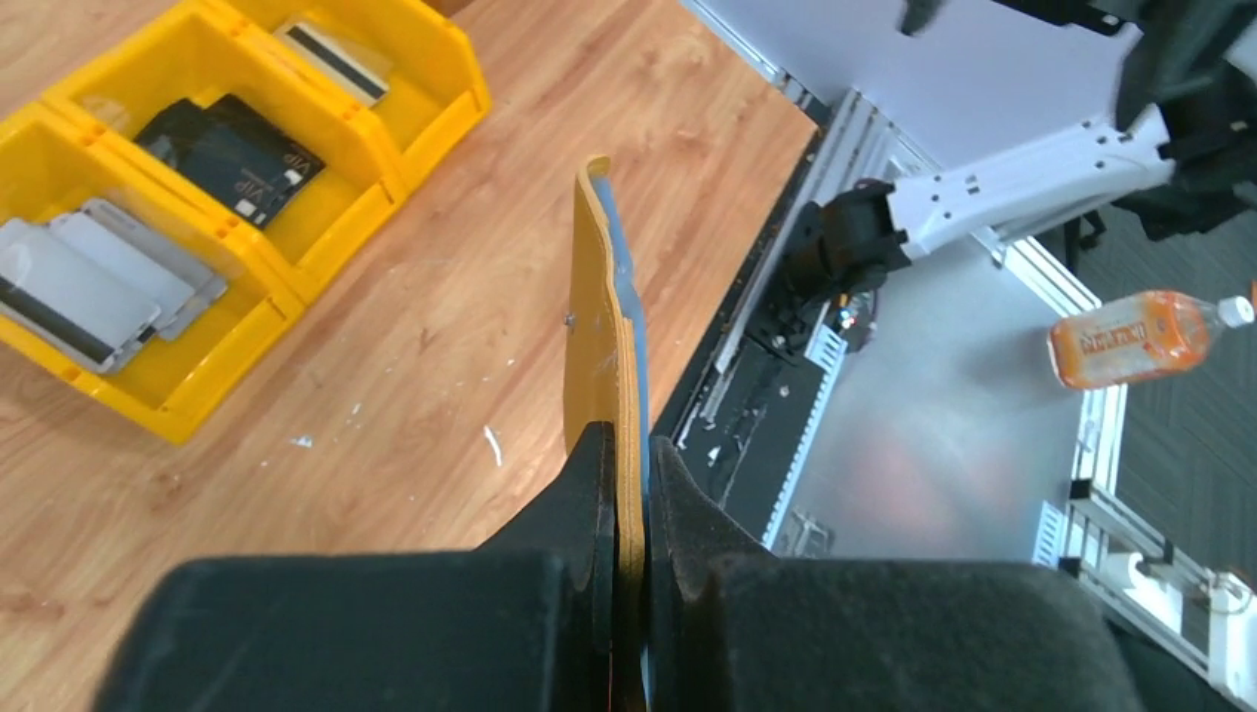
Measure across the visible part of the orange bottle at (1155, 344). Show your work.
Real size ≈ 10.3 cm
Endpoints: (1142, 293), (1164, 376)
Size in pixels = sqrt((1164 - 1142)^2 + (376 - 293)^2) = 86 px
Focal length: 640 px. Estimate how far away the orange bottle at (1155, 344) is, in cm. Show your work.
Depth = focal length * real size / size in pixels = 640 * 10.3 / 86 = 76.7 cm
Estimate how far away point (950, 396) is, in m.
0.760
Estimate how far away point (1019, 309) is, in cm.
86.4
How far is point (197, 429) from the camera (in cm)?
43.0
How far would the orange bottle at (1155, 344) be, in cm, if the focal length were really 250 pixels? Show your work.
Depth = focal length * real size / size in pixels = 250 * 10.3 / 86 = 29.9 cm
